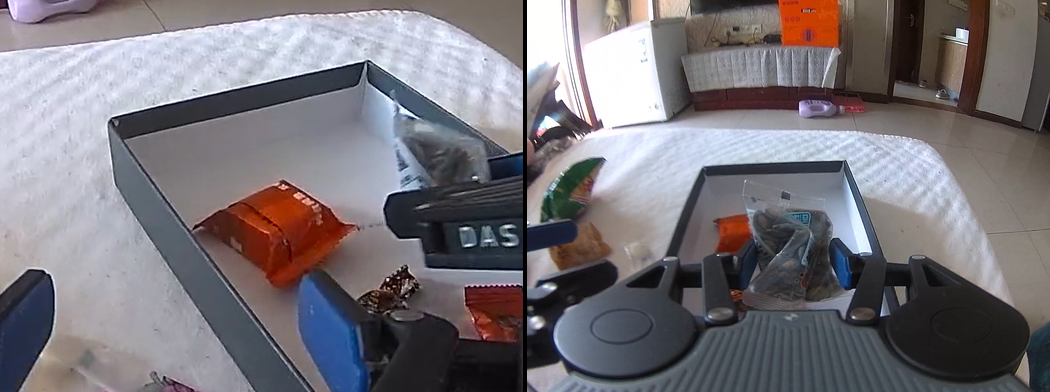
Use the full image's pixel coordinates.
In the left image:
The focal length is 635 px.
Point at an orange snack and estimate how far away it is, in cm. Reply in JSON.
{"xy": [275, 230], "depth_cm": 27.9}
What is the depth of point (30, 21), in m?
1.754
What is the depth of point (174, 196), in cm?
33.3
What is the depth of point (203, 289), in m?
0.253
